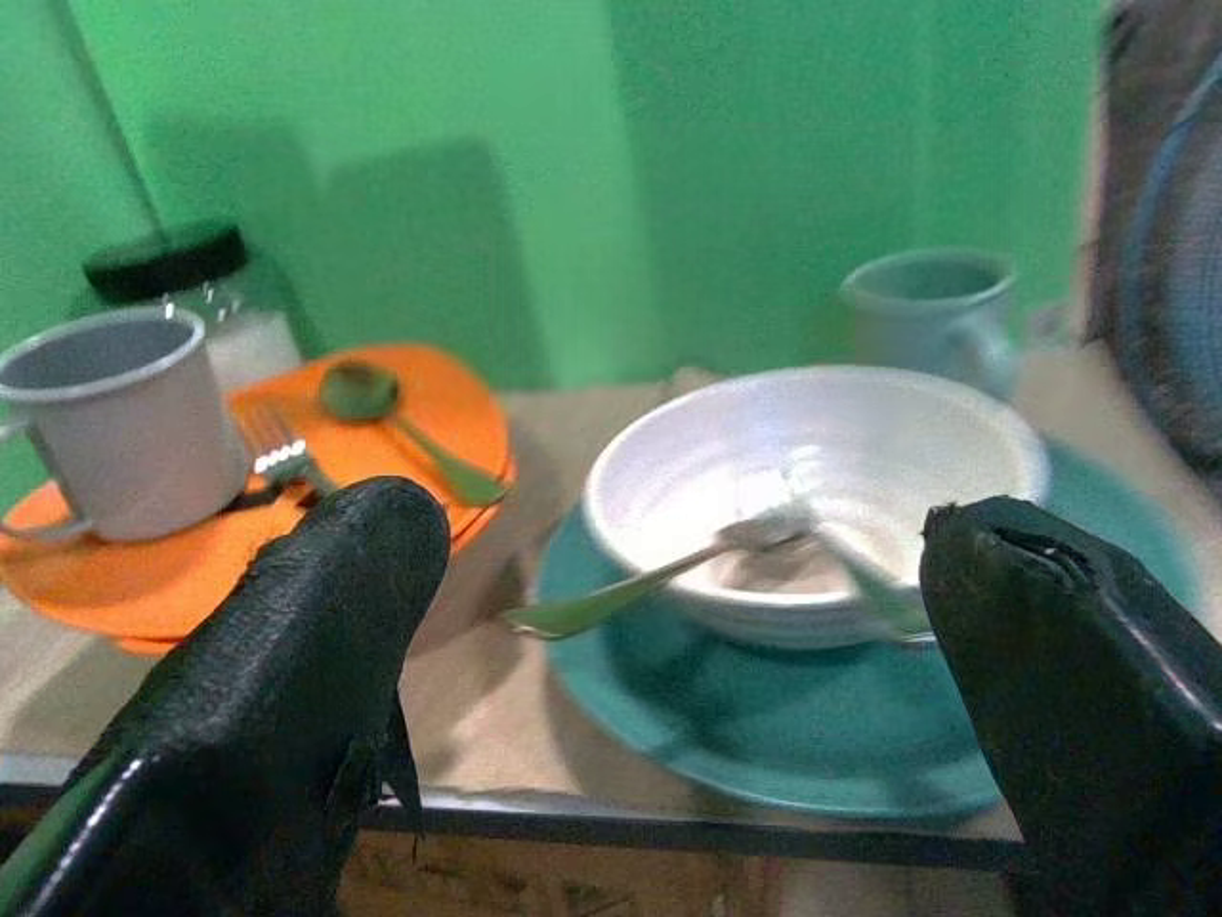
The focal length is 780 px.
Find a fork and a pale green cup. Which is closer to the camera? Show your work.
Fork: at (659, 575), depth ≈ 23.3 cm
Pale green cup: at (936, 316), depth ≈ 37.2 cm
Compare the depths: 23.3 < 37.2
Closer to the camera: fork
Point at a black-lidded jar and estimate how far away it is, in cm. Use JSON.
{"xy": [182, 287], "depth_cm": 46.5}
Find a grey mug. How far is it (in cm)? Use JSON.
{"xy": [115, 423], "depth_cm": 30.8}
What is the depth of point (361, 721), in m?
0.075
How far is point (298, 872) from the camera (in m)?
0.066
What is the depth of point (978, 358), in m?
0.376
